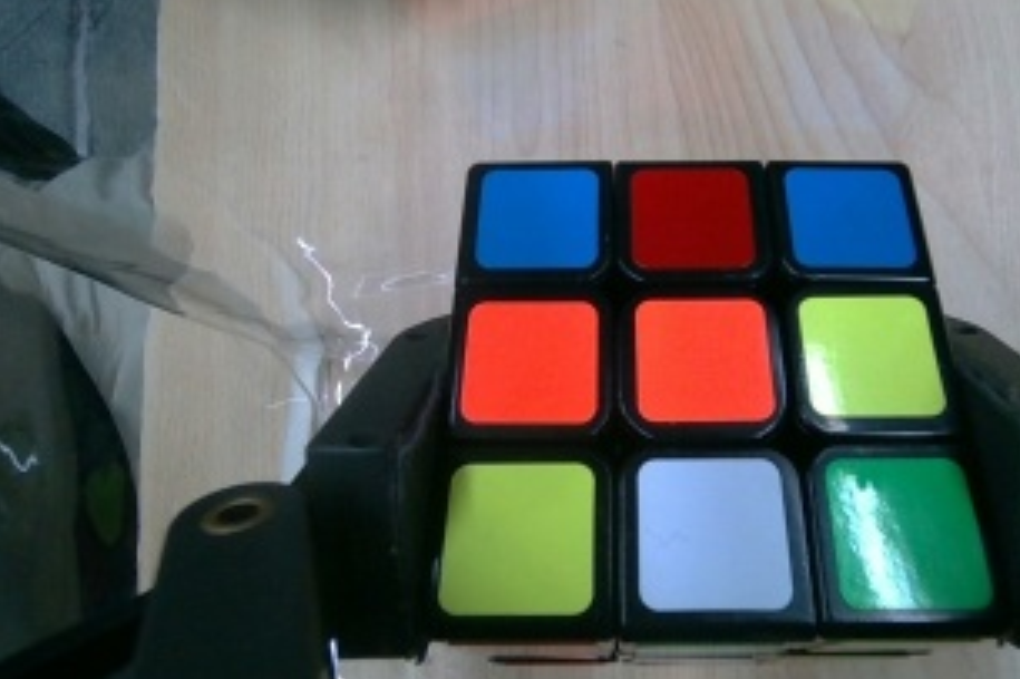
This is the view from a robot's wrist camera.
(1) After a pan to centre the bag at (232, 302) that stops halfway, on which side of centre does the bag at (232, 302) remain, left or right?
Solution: left
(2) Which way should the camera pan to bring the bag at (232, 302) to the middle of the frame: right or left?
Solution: left
